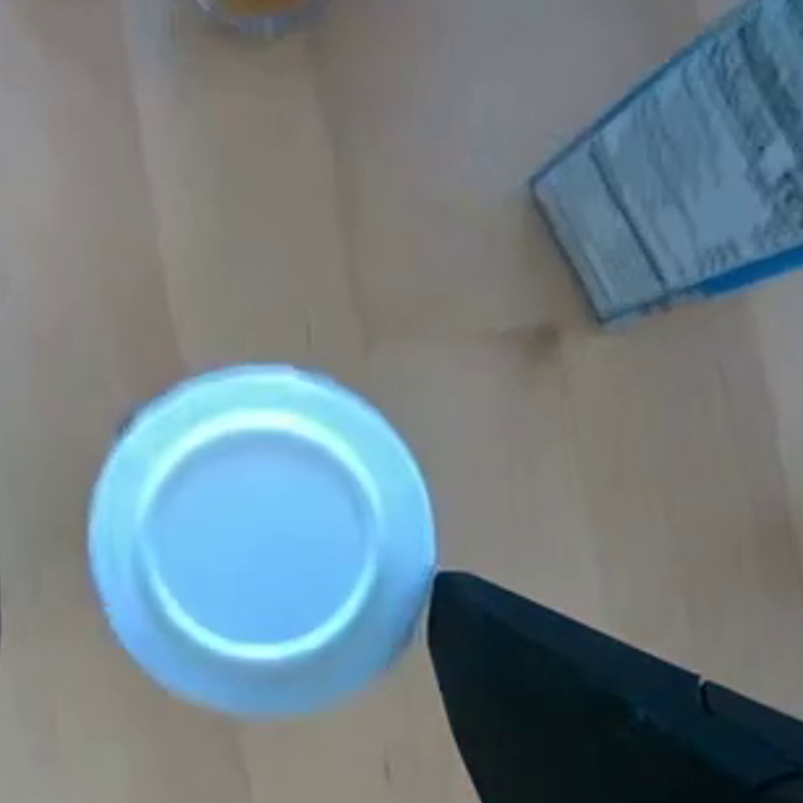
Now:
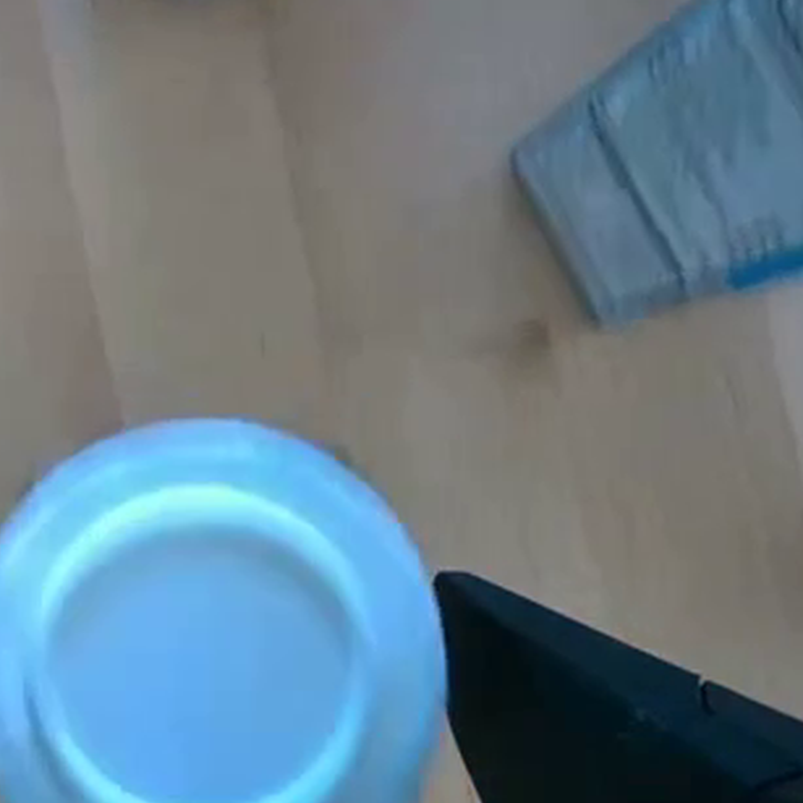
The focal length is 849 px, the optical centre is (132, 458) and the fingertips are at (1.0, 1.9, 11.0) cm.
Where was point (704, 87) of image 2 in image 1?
[675, 129]
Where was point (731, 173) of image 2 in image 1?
[697, 202]
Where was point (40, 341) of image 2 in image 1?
[119, 324]
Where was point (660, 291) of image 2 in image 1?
[650, 300]
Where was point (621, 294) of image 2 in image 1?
[619, 301]
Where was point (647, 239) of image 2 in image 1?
[638, 255]
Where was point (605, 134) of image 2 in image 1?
[602, 164]
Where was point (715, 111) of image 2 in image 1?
[684, 149]
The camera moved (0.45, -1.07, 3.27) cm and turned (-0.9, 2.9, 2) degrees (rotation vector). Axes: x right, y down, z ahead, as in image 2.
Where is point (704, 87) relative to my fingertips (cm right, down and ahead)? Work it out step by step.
Match in image 1: (675, 129)
Lens distortion: small
Without the rotation = (675, 129) rotated by (0.9, -2.9, -2) degrees = (608, 106)
Shift in x = 608 - 704 = -96 px
Pixels from centre = 608 - 132 = 476 px
Depth = (focal length · move right - pixels from centre · move ahead) / shift = (849 · 0.45 - 476 · 3.27) / (-96) = (382.05 - 1556.52) / (-96) = -1174.47 / (-96) = 12.2 cm
Right of the camera = (x - centre x) · depth / focal length = (704 - 132) · 12.2 / 849 = 8.2 cm
Down from the camera = (y - centre y) · depth / focal length = (87 - 458) · 12.2 / 849 = -5.3 cm
From the fingertips = (right, down, depth) - fingertips = (8.2, -5.3, 12.2) - (1.0, 1.9, 11.0) = (7.2, -7.2, 1.2) cm
Between the fingers? no
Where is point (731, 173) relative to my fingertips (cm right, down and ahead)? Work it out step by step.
Match in image 1: (697, 202)
Lens distortion: small
Without the rotation = (697, 202) rotated by (0.9, -2.9, -2) degrees = (630, 177)
Shift in x = 630 - 731 = -101 px
Pixels from centre = 630 - 132 = 498 px
Depth = (focal length · move right - pixels from centre · move ahead) / shift = (849 · 0.45 - 498 · 3.27) / (-101) = (382.05 - 1628.46) / (-101) = -1246.41 / (-101) = 12.3 cm
Right of the camera ≈ 8.8 cm
Down from the camera ≈ -4.2 cm
From the fingertips = (right, down, depth) - fingertips = (8.8, -4.2, 12.3) - (1.0, 1.9, 11.0) = (7.8, -6.1, 1.3) cm
Between the fingers? no
